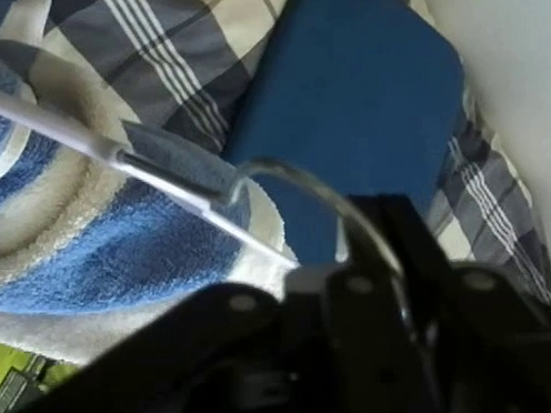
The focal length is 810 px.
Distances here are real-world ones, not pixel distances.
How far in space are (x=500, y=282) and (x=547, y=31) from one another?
3.829 feet

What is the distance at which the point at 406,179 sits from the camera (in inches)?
45.70

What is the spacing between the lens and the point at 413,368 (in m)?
0.101

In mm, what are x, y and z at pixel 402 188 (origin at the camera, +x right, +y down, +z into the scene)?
(177, -27, 1154)

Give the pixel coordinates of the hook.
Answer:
(313, 184)

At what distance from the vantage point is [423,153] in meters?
1.184

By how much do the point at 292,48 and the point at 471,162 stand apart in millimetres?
425

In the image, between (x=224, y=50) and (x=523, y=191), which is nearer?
(x=224, y=50)

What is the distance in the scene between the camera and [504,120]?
1.389 meters

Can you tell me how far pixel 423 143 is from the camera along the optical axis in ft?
3.880

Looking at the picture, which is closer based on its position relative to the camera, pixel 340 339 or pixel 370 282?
pixel 340 339

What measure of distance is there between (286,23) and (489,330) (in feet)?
3.055

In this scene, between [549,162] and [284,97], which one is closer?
[284,97]

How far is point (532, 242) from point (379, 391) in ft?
4.624

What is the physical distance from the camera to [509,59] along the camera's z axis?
50.86 inches

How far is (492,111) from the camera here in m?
1.393

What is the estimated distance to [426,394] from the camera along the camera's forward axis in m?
0.096

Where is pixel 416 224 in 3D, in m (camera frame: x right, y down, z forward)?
(0.026, 0.003, 0.153)
